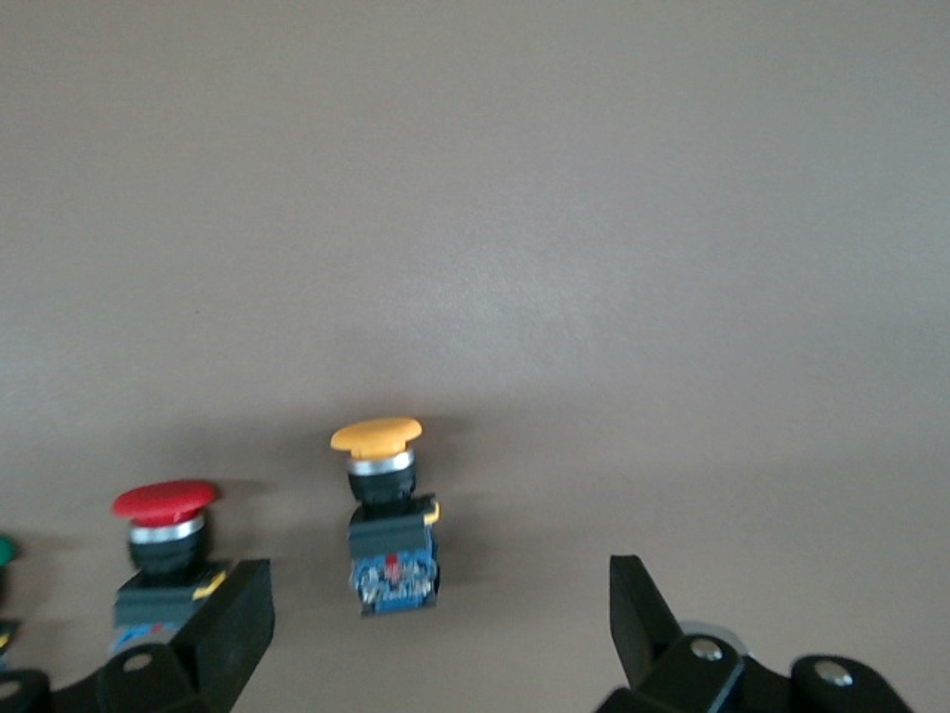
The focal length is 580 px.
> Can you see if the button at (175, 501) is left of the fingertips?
Yes
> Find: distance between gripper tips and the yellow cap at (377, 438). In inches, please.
The separation between the fingertips and the yellow cap at (377, 438) measures 3.6 inches.
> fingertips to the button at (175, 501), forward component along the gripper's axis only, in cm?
For the fingertips to be even with the button at (175, 501), the arm must advance 7.9 centimeters.
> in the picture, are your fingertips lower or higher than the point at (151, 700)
The fingertips are higher in the picture.
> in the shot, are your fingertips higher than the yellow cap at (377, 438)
No.
